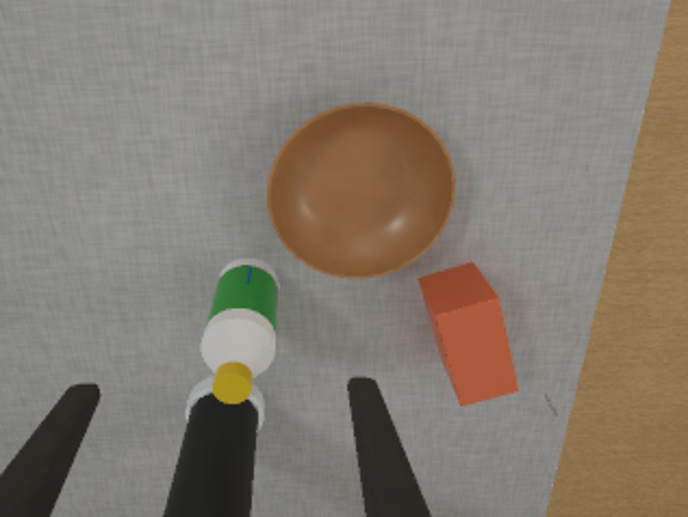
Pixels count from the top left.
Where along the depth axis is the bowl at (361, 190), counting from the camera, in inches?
18.0 inches

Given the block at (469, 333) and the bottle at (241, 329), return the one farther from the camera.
the block

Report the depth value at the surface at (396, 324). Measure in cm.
54.5 centimeters

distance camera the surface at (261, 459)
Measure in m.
0.627 meters

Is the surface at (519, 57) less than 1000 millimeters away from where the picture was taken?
yep

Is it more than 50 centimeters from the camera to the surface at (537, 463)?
yep

